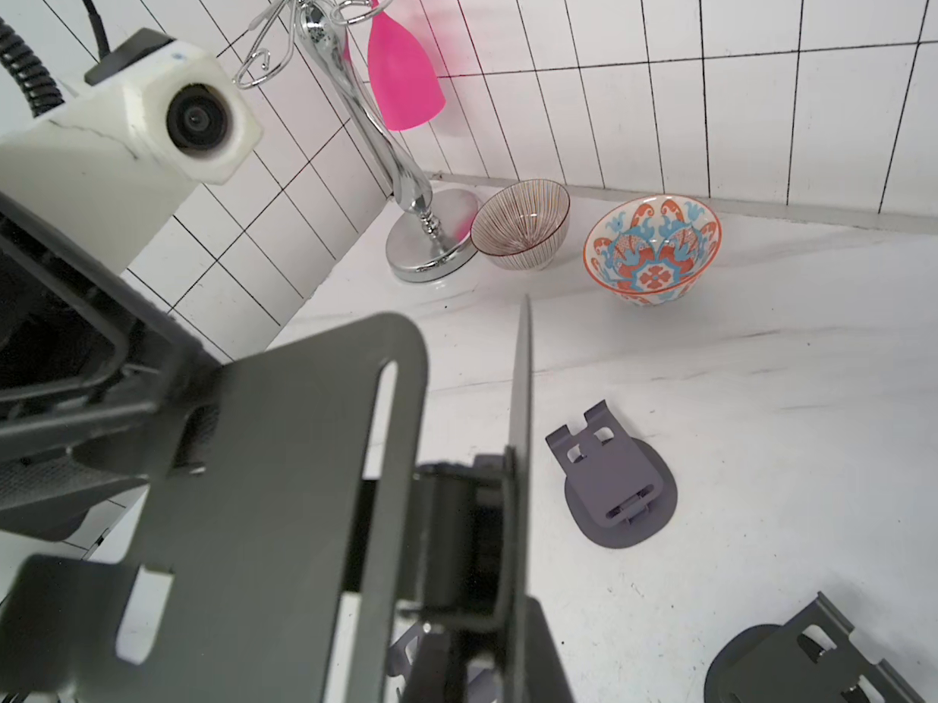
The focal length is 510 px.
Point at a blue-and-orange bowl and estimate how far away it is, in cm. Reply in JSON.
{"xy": [650, 261], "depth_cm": 49.6}
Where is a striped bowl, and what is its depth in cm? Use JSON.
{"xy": [521, 224], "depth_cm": 58.5}
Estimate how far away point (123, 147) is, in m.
0.151
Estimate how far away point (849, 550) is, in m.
0.324
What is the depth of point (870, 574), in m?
0.314
